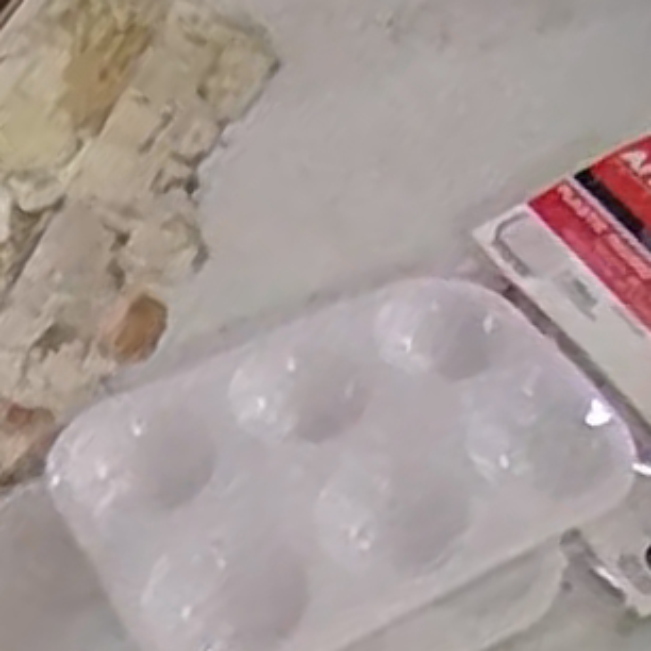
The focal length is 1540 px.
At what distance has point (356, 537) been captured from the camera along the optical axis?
0.344 m

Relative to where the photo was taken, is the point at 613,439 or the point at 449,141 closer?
the point at 613,439

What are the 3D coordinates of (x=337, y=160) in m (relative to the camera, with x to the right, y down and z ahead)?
(0.003, -0.050, 0.464)

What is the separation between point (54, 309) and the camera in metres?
0.422

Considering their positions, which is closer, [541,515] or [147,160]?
[541,515]

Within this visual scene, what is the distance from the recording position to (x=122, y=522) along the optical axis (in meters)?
0.345

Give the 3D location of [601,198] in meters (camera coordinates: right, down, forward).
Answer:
(0.075, -0.034, 0.414)

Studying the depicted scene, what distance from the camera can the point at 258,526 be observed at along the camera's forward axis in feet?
1.132

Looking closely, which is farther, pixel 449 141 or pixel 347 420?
pixel 449 141

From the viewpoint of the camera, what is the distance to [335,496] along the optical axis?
35.2 cm

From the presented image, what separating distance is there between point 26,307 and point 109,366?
3.2cm

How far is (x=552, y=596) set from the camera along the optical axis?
352 mm

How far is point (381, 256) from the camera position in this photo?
0.428m

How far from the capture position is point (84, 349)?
413 millimetres

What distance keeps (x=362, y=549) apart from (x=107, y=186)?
16.1 centimetres

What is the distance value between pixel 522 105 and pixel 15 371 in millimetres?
185

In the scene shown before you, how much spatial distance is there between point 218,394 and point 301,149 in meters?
0.119

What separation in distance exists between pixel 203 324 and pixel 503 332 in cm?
8.3

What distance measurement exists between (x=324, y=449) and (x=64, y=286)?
105 mm

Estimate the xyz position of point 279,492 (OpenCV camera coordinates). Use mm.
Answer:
(-10, 37, 353)

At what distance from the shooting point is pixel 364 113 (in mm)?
484
